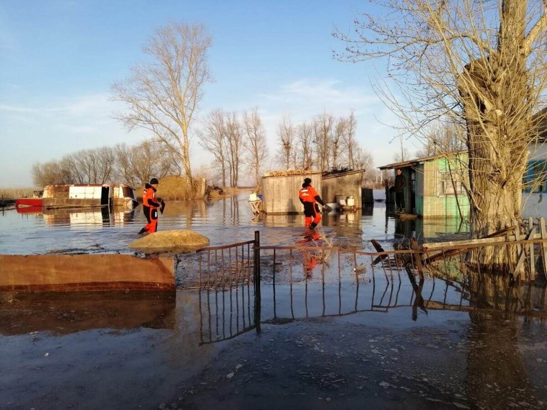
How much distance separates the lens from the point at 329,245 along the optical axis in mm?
9242

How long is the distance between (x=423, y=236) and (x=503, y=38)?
22.5 feet

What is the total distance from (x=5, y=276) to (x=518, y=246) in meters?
8.54

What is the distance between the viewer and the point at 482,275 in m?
7.11

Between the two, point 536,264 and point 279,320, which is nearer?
point 279,320

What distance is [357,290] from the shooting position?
6.25 metres

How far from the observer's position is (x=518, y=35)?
6512 millimetres

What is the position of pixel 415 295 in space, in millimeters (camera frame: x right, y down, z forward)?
(2217, 1416, 6043)

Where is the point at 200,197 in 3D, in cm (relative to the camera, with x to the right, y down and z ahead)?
(-823, -85, 4394)

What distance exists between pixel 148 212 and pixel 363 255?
677cm

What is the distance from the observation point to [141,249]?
10.4 meters

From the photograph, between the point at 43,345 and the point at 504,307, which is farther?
the point at 504,307

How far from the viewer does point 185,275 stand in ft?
24.1

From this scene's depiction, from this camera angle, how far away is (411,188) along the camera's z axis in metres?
20.6

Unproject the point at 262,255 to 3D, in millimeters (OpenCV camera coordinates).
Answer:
(-263, 1239, 9547)

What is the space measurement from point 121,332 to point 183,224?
13.4 m

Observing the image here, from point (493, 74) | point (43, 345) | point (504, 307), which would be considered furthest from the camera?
point (493, 74)

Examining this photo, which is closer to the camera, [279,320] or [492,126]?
[279,320]

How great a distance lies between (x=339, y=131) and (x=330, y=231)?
4367cm

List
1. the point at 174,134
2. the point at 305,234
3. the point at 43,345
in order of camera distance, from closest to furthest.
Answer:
1. the point at 43,345
2. the point at 305,234
3. the point at 174,134

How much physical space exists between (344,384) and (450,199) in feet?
56.0

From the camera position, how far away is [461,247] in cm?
639

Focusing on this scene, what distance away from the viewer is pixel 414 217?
19062 millimetres
